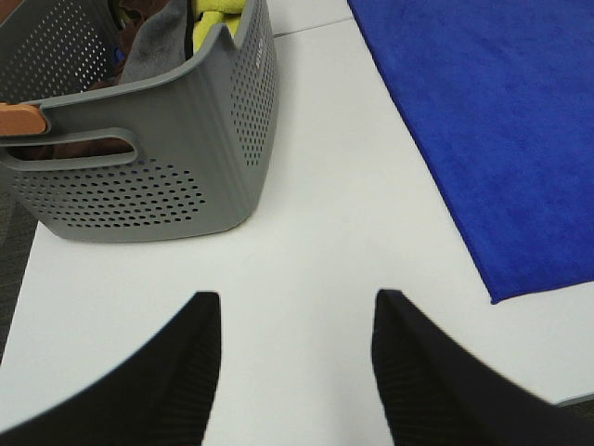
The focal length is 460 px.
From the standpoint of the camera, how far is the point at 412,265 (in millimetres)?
413

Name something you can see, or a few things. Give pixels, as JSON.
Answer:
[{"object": "yellow-green cloth", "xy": [219, 19]}]

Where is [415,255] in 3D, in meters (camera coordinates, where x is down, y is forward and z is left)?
(0.048, 0.419, -0.110)

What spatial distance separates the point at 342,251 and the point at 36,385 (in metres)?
0.295

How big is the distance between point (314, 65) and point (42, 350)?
469 millimetres

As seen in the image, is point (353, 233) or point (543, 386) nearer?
point (543, 386)

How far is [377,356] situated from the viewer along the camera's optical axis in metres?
0.115

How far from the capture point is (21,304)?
1.518ft

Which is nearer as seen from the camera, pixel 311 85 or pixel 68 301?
pixel 68 301

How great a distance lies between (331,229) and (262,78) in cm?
18.3

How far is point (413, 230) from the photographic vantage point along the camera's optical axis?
1.432ft

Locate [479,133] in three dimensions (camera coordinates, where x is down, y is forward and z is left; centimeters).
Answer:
(-7.5, 50.0, -20.0)

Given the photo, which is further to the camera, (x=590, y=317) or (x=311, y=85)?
(x=311, y=85)

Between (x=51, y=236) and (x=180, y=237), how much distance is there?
159mm

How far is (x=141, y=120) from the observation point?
34.3 centimetres

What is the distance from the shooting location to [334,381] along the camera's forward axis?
0.360 m

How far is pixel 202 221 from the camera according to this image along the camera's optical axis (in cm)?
45.2

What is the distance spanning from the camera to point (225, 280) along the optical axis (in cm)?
43.8
